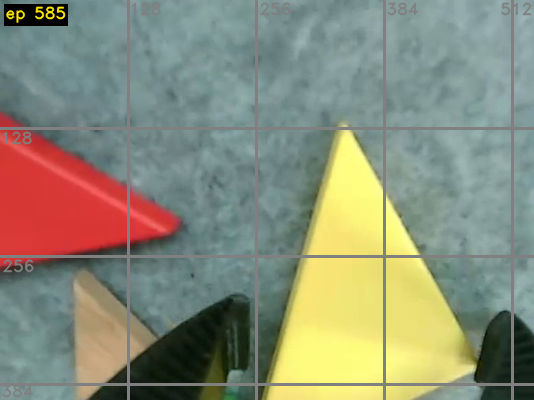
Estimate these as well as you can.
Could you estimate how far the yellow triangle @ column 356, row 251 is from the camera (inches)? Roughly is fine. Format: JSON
{"result_in": 4}

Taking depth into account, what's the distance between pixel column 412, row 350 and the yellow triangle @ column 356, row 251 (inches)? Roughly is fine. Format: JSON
{"result_in": 1}

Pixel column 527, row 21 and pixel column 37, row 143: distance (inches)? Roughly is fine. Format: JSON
{"result_in": 4}

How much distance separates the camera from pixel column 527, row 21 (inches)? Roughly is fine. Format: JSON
{"result_in": 4}

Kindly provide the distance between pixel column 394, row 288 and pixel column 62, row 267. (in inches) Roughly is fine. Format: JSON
{"result_in": 3}

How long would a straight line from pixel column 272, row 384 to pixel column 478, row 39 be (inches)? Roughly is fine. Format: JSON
{"result_in": 4}

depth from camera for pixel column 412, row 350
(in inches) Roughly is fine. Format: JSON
{"result_in": 4}

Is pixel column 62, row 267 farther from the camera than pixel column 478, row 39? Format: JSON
{"result": true}

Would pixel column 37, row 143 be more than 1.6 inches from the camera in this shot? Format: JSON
{"result": true}

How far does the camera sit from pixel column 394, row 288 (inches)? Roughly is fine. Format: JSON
{"result_in": 4}

